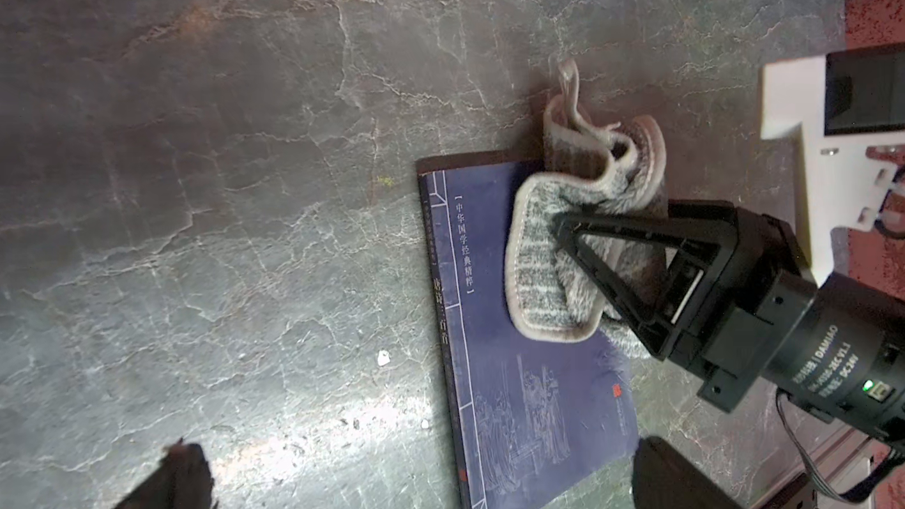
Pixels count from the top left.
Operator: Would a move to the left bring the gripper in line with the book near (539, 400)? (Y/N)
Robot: N
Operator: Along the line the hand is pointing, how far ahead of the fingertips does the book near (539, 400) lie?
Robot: Approx. 11.9 centimetres
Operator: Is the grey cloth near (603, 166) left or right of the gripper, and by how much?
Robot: 9.0 centimetres to the right
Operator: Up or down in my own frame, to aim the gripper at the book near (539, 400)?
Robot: Down
